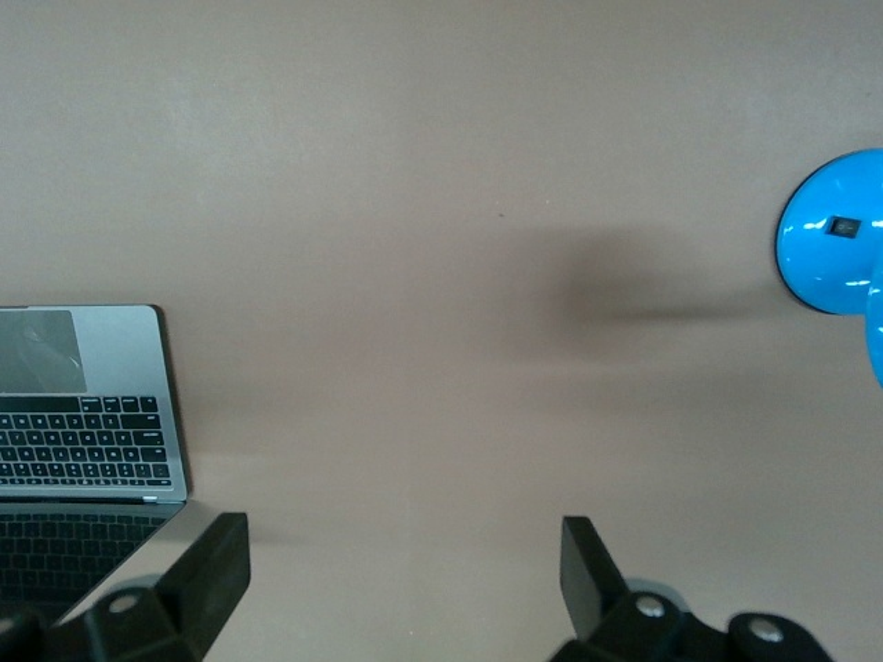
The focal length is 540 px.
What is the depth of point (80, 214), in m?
0.494
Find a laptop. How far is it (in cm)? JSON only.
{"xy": [93, 472], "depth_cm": 55.4}
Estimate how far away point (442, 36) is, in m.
0.442
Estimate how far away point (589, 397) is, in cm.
51.5
